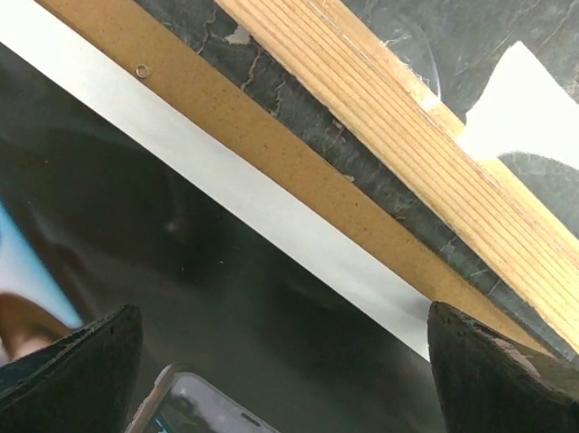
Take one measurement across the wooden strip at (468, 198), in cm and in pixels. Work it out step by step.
Actual span ≈ 1.8 cm
Edge pixels: (446, 222), (499, 168)
Span in the image = √((499 - 446)² + (222 - 168)²) = 76 px
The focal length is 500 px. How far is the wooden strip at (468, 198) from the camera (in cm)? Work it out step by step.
Depth = focal length × actual span / span in the image = 500 × 1.8 / 76 = 11.8 cm
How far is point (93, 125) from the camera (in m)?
0.15
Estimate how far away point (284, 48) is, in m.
0.12
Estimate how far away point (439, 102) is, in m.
0.13
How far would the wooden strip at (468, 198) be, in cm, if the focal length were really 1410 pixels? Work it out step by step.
Depth = focal length × actual span / span in the image = 1410 × 1.8 / 76 = 33.4 cm
